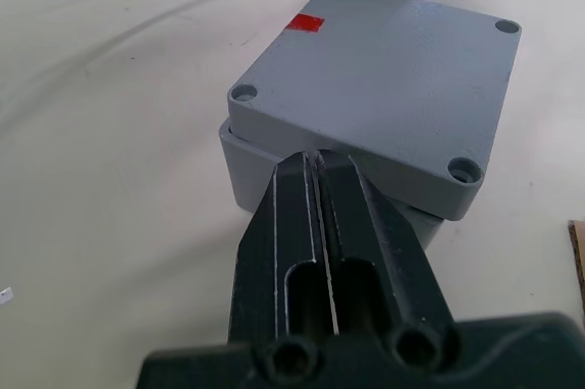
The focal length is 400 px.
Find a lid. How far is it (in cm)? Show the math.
Position in the image: (383, 86)
Edges: (254, 63), (496, 124)
Size in pixels = √((496 - 254)² + (124 - 63)²) = 250 px
Physical size ≈ 6.8 cm
Depth = focal length × physical size / size in pixels = 400 × 6.8 / 250 = 10.9 cm
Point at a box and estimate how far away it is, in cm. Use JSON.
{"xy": [261, 162], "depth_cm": 11.8}
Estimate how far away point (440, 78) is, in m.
0.112
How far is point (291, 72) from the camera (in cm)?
11.6
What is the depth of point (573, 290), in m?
0.130
